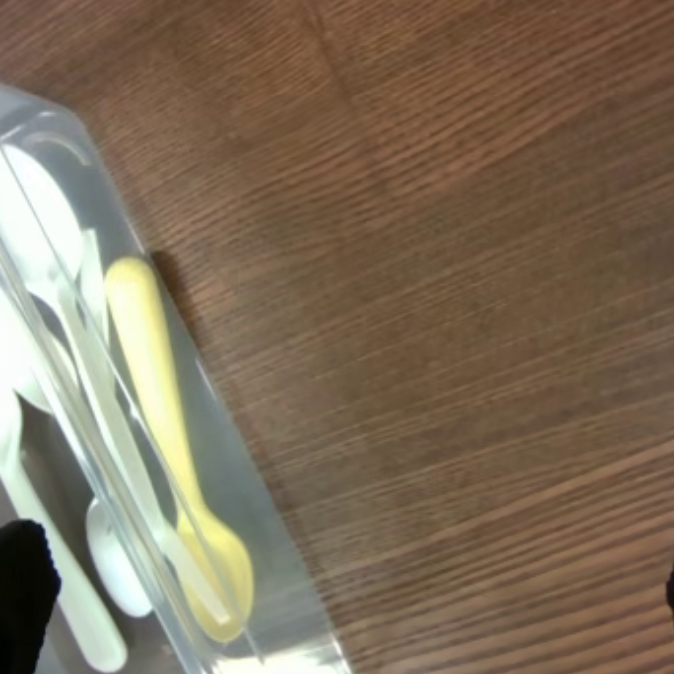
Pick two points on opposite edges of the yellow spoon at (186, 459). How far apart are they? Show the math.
Physical size ≈ 15.6 cm
Endpoints: (133, 259), (234, 636)
Size in pixels = √((234 - 133)² + (636 - 259)²) = 390 px
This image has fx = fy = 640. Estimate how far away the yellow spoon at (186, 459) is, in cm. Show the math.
Depth = focal length × physical size / size in pixels = 640 × 15.6 / 390 = 25.6 cm
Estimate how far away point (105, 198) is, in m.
0.256
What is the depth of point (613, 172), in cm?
22.4
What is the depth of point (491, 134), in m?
0.230
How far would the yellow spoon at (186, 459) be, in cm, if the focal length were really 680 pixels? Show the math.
Depth = focal length × physical size / size in pixels = 680 × 15.6 / 390 = 27.2 cm
